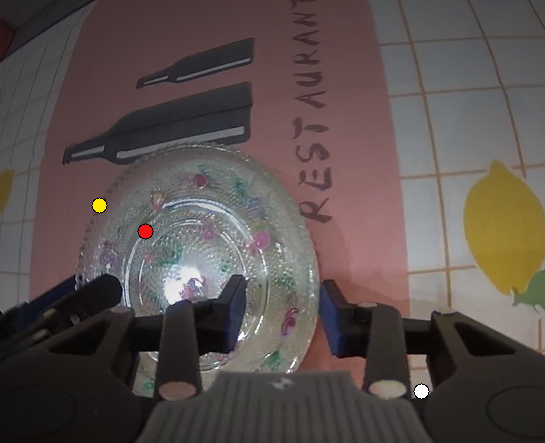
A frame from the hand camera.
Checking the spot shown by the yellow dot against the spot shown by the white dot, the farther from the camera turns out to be the spot shown by the yellow dot.
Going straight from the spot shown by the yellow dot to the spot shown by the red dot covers 0.037 m.
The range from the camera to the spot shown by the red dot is 0.207 m.
